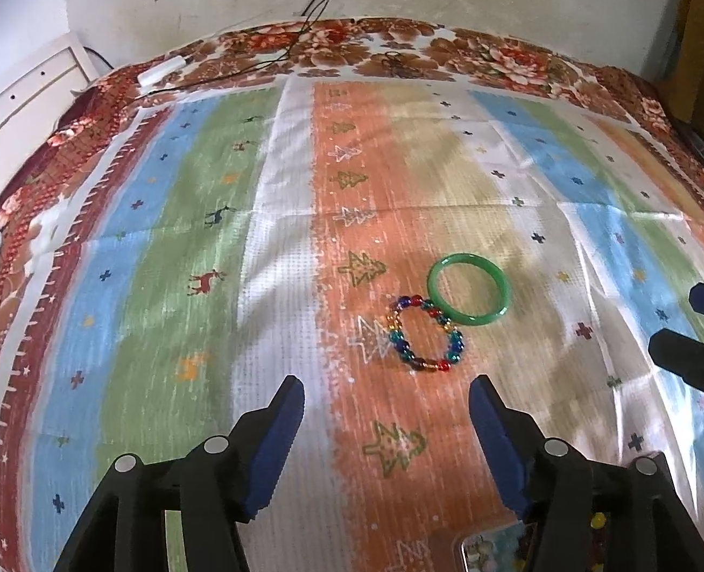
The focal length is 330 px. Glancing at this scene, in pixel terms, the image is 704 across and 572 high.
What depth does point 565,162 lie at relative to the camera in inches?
16.49

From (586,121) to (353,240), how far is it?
2.333 ft

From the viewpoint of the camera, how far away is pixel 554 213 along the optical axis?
0.334 m

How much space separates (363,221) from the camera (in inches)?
12.59

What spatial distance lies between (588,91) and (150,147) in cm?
110.3

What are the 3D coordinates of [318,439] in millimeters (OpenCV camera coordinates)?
(-23, 97, 195)

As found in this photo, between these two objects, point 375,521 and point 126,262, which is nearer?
point 375,521

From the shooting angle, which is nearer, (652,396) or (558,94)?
(652,396)

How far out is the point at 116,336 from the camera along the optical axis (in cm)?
23.9

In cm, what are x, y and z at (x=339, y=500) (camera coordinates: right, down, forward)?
(-1.1, 12.9, 17.0)

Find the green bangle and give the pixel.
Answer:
(470, 289)

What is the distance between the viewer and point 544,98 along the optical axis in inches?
24.54

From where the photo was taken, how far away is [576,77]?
2.189 feet

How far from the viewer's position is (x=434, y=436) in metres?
0.197

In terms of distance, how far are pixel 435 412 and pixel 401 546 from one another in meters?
0.094

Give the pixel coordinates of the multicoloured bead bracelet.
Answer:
(426, 341)

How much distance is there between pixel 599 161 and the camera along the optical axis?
447 millimetres

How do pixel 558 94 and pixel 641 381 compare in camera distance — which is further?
pixel 558 94

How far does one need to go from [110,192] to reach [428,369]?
1.558 ft

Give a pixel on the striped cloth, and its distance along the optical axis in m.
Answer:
(176, 269), 0.282 m
